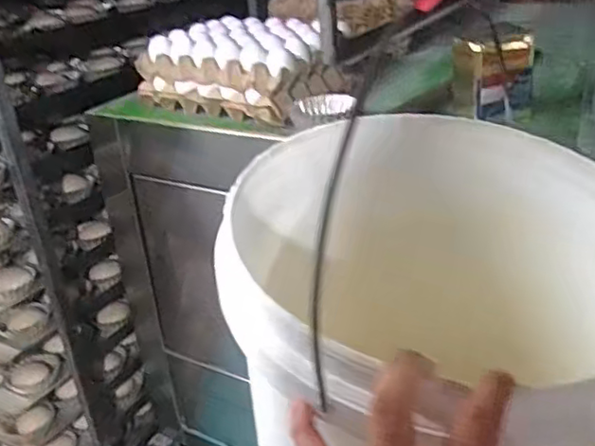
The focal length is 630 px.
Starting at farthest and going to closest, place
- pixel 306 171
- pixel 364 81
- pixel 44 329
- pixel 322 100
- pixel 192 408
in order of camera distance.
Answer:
pixel 192 408 > pixel 44 329 > pixel 364 81 > pixel 322 100 > pixel 306 171

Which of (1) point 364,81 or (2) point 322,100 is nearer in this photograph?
(2) point 322,100

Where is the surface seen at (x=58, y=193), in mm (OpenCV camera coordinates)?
(-441, -54, 1164)

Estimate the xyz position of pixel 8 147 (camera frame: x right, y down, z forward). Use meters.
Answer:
(-0.450, -0.118, 0.981)

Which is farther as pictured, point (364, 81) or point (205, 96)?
point (364, 81)

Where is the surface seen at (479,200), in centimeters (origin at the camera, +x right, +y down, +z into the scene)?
(17.2, -2.2, 59.4)

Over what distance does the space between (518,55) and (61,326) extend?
910 millimetres

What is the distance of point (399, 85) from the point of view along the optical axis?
1.050 metres

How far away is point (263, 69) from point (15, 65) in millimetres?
556

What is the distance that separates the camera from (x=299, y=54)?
0.940 metres

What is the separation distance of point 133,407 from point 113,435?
72mm

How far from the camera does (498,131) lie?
0.536 meters

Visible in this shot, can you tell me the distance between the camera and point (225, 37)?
3.192ft

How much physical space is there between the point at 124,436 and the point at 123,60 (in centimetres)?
82.3

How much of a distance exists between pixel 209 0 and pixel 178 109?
0.468 m

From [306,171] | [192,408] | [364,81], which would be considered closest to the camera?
[306,171]

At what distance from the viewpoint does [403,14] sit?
1.190 metres

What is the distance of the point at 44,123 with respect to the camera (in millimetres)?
1097

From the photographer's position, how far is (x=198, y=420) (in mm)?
1423

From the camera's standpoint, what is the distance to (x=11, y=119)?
0.967 meters

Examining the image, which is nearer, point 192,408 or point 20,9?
point 20,9

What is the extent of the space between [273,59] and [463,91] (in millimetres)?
268

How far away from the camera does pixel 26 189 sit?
1.004 m
